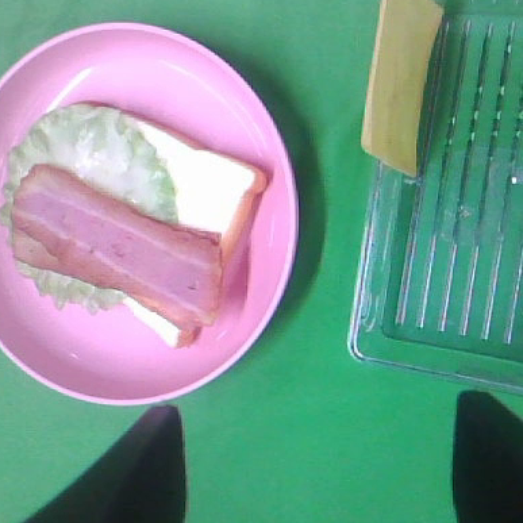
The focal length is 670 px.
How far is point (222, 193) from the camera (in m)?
0.360
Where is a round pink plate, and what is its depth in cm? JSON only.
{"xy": [149, 72], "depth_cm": 38.7}
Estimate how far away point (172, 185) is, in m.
0.366
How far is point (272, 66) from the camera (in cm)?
37.7
